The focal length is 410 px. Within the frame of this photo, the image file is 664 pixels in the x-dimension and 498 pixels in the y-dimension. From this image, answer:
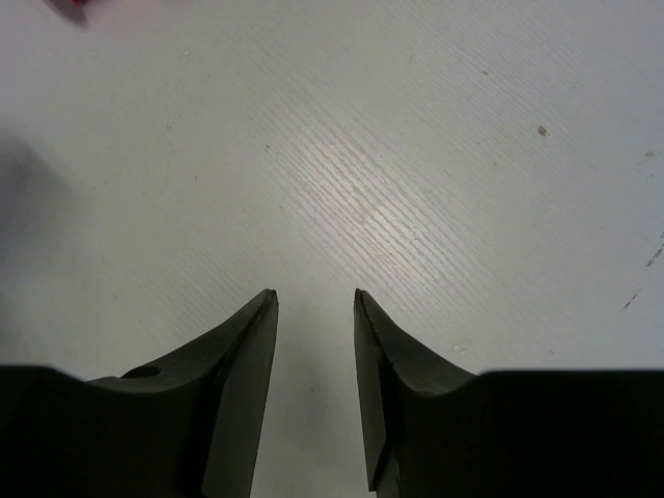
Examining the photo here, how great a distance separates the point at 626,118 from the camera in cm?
27.5

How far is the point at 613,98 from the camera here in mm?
276

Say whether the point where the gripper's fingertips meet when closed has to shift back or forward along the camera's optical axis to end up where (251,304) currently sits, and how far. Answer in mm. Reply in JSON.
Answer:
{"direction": "back", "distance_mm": 21}

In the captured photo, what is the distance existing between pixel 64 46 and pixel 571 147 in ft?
1.188

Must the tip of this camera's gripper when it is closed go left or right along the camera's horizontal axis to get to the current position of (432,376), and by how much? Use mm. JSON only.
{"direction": "right", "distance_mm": 25}

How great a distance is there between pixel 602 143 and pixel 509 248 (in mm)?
97

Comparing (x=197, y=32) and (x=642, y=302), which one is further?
(x=197, y=32)

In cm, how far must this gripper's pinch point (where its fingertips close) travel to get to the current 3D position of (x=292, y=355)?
12.9

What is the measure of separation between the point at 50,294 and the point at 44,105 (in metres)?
0.133

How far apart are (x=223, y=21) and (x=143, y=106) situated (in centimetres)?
8.3

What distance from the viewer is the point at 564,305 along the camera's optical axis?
0.872 feet

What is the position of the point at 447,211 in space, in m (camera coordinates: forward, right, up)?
(0.272, 0.077, 0.030)

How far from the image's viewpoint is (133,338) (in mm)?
270

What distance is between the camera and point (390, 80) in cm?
28.0

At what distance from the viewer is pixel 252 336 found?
103mm

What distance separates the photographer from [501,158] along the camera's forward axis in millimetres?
274

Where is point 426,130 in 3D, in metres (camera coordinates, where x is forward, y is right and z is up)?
(0.277, 0.065, 0.085)

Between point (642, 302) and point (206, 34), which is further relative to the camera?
point (206, 34)

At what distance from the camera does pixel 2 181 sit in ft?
0.920

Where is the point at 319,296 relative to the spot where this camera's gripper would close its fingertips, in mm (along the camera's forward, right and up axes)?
(120, -2, -11)

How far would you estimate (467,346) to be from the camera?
26.5cm

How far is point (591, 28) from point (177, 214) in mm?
314

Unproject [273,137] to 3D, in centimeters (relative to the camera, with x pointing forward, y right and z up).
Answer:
(27.8, -4.0, 8.1)

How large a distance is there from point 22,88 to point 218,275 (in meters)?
0.196
